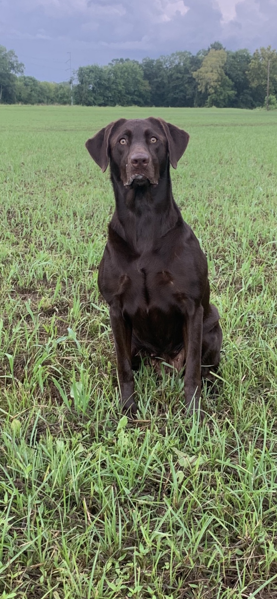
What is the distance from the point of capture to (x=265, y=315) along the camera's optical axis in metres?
3.10

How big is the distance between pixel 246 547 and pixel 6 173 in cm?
798

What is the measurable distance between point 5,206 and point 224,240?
2771 mm

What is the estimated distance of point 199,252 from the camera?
7.68 ft

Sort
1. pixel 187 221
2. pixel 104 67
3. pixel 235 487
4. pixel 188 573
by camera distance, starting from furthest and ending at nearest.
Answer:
pixel 104 67
pixel 187 221
pixel 235 487
pixel 188 573

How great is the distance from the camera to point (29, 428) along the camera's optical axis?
218 cm

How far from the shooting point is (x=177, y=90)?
70.8m

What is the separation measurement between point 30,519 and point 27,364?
1.03m

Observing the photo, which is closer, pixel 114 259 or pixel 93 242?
pixel 114 259

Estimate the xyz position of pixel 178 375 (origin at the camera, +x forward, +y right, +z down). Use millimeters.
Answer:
(2521, 216, 407)

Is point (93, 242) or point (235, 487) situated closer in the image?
point (235, 487)

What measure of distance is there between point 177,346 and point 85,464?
0.90 metres

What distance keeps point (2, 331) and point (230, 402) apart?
1449mm

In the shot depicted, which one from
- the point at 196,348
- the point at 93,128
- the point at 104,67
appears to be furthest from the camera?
the point at 104,67

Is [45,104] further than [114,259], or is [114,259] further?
[45,104]

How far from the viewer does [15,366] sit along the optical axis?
8.72 ft

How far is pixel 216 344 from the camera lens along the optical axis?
8.24 ft

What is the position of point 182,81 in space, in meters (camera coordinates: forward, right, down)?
(70.59, 6.73, -33.73)

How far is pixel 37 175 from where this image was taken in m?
8.35

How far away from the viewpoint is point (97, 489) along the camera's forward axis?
1696mm

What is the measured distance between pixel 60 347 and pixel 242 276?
171 centimetres

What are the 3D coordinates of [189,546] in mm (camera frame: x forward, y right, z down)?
(1531, 167, 800)

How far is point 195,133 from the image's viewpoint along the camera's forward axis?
1999 centimetres
